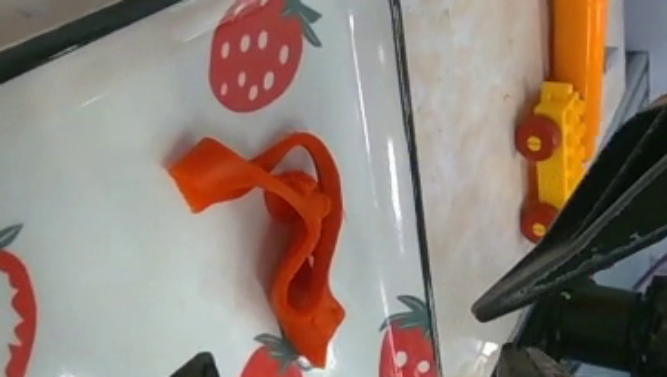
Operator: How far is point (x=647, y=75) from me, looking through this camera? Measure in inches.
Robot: I'd estimate 30.9in.
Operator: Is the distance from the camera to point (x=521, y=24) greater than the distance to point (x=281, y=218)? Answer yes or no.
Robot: Yes
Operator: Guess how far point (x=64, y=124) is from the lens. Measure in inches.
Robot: Roughly 8.1in.
